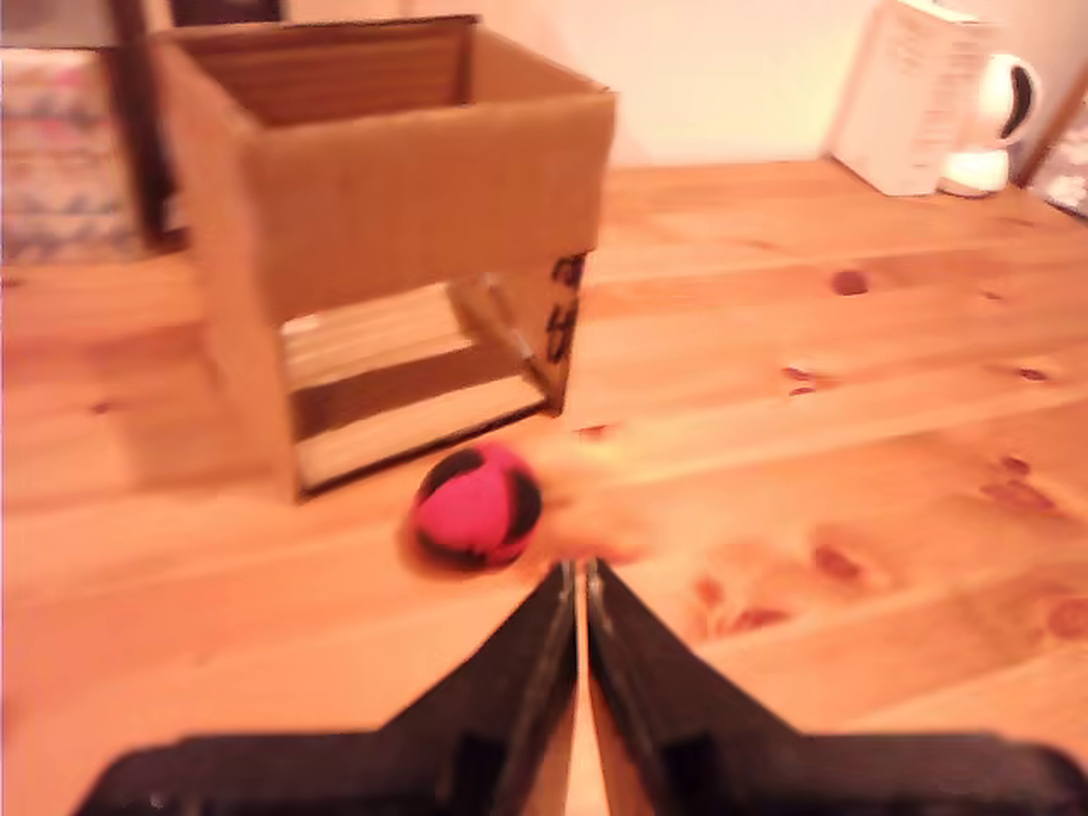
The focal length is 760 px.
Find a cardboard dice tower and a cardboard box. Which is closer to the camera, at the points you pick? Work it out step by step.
Cardboard dice tower: pixel (391, 179), depth ≈ 27.9 cm
Cardboard box: pixel (912, 85), depth ≈ 65.3 cm
Comparison: 27.9 < 65.3
Closer: cardboard dice tower
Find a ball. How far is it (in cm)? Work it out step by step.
Location: (478, 500)
Edges: (453, 564), (502, 447)
Apparent size = √((502 − 453)² + (564 − 447)²) = 127 px
Actual size ≈ 5.4 cm
Distance = focal length × actual size ÷ apparent size = 760 × 5.4 ÷ 127 = 32.3 cm
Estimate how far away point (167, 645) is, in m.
0.295
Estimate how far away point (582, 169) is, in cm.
32.4
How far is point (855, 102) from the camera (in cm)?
71.2
